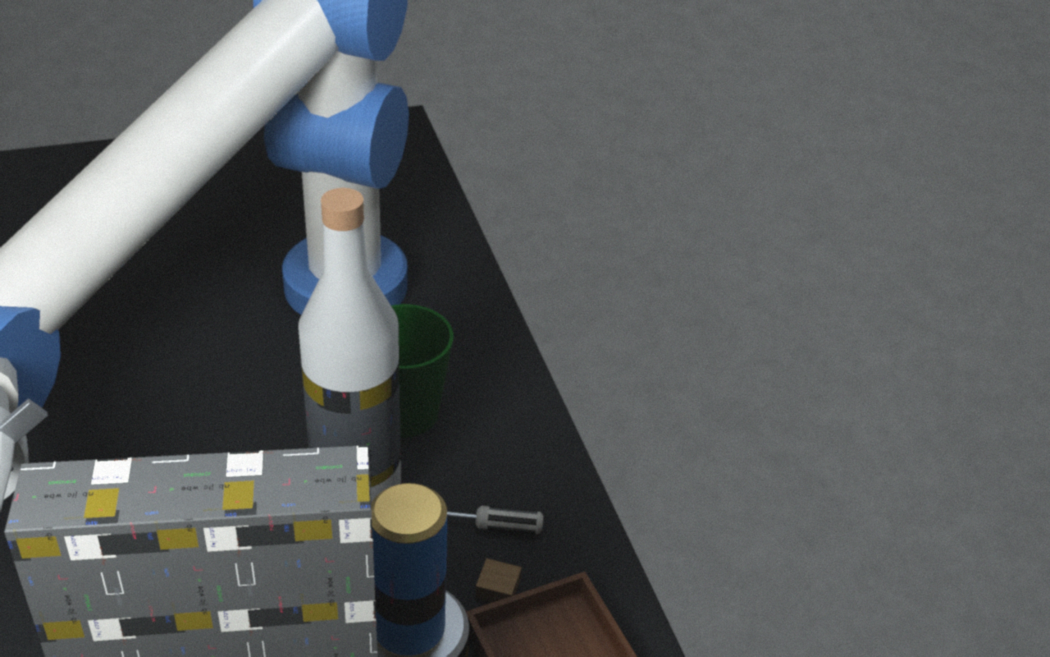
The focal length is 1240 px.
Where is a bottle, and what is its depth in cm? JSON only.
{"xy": [351, 348], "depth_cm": 92.8}
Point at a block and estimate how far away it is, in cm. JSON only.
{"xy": [497, 581], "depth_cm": 99.0}
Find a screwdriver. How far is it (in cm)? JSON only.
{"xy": [506, 519], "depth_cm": 103.6}
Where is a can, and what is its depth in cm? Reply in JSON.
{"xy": [409, 568], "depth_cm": 84.0}
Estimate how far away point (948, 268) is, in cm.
271.9
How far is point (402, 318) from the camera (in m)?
1.128
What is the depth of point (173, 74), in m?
3.194
